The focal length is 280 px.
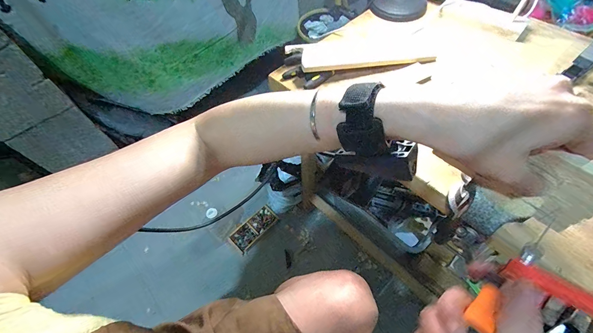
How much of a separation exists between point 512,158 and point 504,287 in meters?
0.088

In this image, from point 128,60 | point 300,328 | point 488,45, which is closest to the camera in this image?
point 300,328

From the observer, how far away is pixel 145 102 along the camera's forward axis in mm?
963

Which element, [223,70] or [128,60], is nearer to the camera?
[128,60]

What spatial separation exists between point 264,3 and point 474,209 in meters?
1.007

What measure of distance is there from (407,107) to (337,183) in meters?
0.604

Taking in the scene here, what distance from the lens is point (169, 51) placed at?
83.3cm

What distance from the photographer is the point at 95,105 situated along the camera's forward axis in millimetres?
911

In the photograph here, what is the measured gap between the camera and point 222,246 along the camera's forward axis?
0.933 meters

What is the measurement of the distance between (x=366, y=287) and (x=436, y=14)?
1.675 ft

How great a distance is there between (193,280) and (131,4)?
817 millimetres

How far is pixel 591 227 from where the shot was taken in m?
0.307

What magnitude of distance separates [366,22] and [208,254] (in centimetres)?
81.7

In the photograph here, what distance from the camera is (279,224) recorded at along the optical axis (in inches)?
36.96

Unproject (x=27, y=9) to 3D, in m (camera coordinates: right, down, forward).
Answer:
(-0.664, -0.387, 0.685)

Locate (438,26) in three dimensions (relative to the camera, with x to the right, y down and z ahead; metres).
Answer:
(0.266, -0.263, 0.518)

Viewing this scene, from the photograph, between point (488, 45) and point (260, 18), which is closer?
point (488, 45)

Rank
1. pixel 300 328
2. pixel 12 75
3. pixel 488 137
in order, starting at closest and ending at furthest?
1. pixel 488 137
2. pixel 300 328
3. pixel 12 75

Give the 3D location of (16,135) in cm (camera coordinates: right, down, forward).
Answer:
(-74.2, -8.2, 73.4)

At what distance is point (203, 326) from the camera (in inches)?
17.27

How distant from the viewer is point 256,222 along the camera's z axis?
94.9 cm

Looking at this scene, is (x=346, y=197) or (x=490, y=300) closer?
(x=490, y=300)

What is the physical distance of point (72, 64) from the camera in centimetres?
76.3
